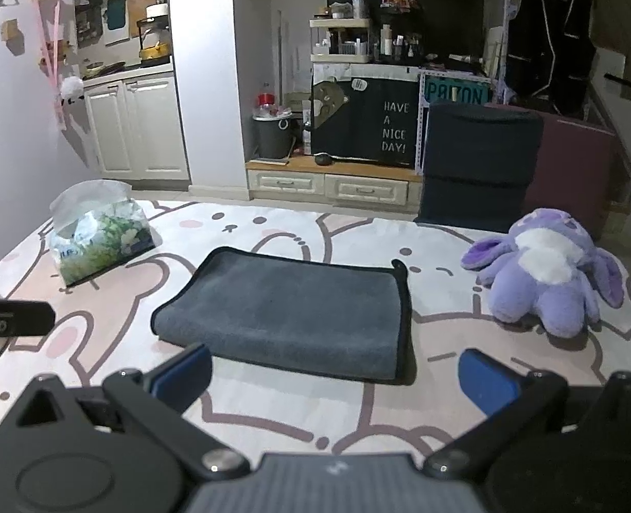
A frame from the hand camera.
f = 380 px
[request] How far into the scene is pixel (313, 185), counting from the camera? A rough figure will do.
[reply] 2.3 m
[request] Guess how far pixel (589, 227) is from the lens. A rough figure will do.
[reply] 1.7 m
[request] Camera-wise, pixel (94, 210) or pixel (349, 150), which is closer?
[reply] pixel (94, 210)
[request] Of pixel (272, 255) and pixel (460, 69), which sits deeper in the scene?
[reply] pixel (460, 69)
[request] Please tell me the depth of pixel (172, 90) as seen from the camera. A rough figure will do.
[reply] 2.2 m
